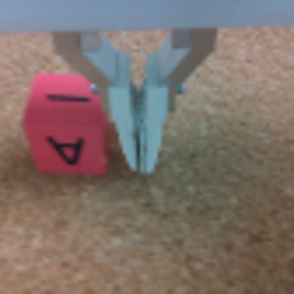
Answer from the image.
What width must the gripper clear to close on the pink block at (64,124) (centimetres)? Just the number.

3.3

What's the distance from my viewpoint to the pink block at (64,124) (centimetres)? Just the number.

16.2

